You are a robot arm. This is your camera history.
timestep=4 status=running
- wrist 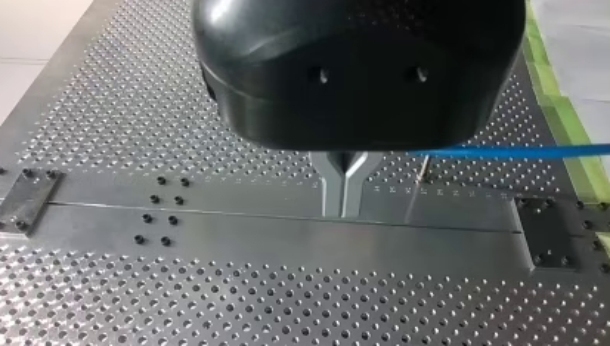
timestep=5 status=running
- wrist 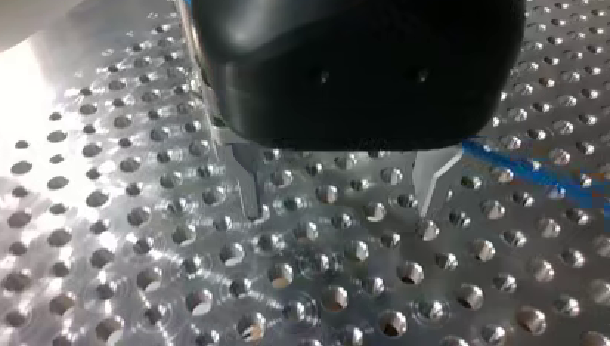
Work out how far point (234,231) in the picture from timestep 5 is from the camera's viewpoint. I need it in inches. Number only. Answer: 7
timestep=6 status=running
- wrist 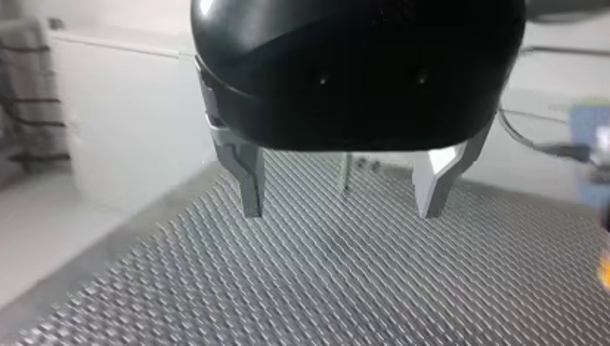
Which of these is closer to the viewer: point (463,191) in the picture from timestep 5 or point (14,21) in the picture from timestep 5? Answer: point (463,191) in the picture from timestep 5
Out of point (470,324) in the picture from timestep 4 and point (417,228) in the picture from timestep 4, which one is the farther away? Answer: point (417,228) in the picture from timestep 4
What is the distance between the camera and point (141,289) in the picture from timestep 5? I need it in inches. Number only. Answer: 6
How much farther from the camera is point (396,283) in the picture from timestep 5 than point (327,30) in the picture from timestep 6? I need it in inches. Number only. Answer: 3
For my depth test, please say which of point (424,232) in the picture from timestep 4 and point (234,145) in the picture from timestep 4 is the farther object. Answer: point (234,145) in the picture from timestep 4
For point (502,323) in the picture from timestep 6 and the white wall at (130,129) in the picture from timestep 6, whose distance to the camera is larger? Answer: white wall at (130,129) in the picture from timestep 6
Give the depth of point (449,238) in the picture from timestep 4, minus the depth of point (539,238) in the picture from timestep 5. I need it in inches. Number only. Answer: 14
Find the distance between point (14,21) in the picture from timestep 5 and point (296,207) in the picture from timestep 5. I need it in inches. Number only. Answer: 8
